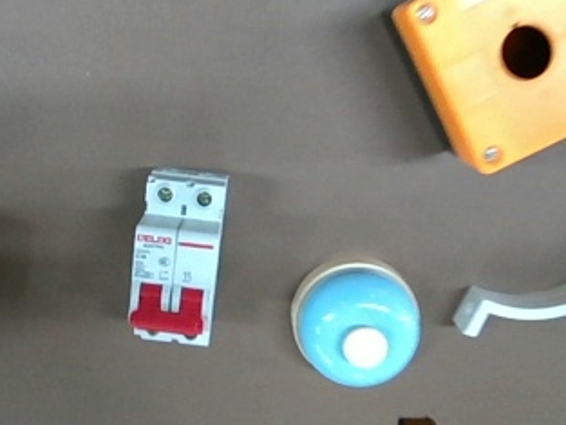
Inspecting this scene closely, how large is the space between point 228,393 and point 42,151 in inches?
6.39

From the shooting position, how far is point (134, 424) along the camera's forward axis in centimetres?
38.5

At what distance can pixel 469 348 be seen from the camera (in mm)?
380

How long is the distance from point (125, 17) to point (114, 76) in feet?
0.097

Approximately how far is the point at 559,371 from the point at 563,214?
86 mm

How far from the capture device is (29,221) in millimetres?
356

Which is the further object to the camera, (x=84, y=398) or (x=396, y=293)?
(x=84, y=398)

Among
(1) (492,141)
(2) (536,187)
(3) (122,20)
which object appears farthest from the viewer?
(2) (536,187)

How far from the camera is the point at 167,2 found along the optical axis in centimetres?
33.3

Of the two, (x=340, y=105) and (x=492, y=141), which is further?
(x=340, y=105)

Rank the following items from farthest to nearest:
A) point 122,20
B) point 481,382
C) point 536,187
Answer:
point 481,382, point 536,187, point 122,20

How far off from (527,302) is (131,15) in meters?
0.244

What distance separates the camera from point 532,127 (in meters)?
0.291

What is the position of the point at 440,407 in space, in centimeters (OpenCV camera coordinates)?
(8.4, 10.5, 38.7)

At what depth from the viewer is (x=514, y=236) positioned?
366 millimetres

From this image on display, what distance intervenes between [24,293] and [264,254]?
5.10 inches

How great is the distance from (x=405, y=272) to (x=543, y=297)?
0.070m

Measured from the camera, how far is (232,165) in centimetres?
35.3

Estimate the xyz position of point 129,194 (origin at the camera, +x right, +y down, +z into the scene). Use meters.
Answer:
(-0.079, -0.009, 0.355)

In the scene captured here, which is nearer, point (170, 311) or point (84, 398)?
point (170, 311)

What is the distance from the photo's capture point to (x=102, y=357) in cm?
37.5

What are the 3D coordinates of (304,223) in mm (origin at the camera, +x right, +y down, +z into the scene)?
(11, 5, 361)

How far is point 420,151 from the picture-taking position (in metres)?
0.354
